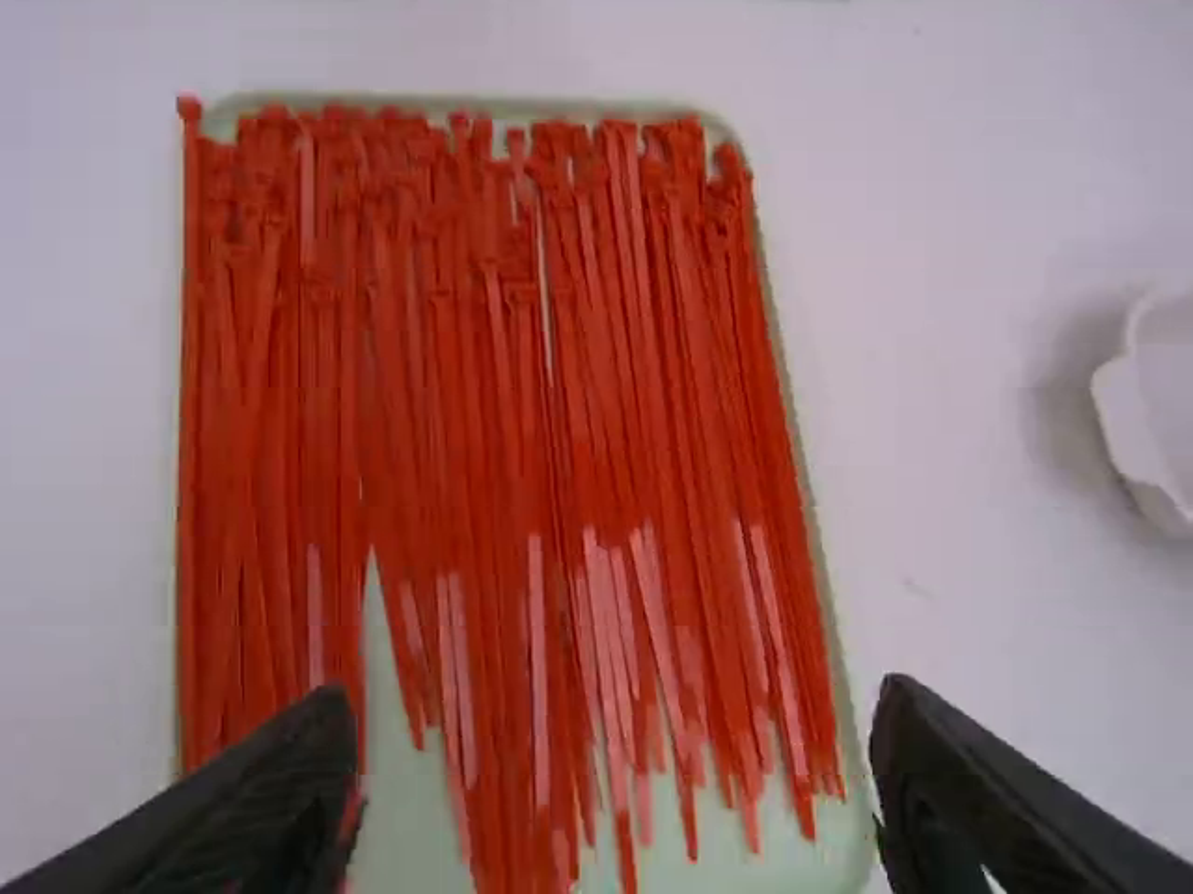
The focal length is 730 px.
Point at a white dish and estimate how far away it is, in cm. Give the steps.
Pixel: (1147, 429)
Edges: (1140, 298), (1140, 511)
Size in the image = 511 - 298 = 213 px
Actual size ≈ 10.6 cm
Depth = focal length × actual size / size in the image = 730 × 10.6 / 213 = 36.3 cm
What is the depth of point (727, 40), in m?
0.406
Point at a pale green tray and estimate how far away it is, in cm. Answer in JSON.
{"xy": [821, 848], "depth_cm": 29.8}
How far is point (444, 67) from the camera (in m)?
0.364
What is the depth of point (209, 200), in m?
0.313
